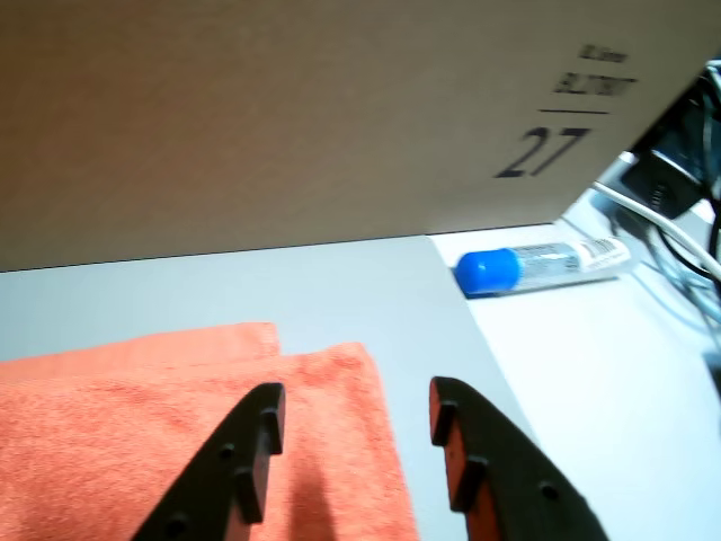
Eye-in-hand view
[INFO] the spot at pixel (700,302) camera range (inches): 11
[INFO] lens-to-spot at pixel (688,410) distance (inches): 9
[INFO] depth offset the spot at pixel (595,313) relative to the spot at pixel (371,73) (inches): 4
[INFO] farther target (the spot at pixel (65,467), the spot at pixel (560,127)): spot at pixel (560,127)
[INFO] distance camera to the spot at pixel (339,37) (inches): 5
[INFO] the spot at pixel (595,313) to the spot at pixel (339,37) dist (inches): 9
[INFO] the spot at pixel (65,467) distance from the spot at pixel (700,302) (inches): 15
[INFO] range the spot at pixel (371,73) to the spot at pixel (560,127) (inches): 5
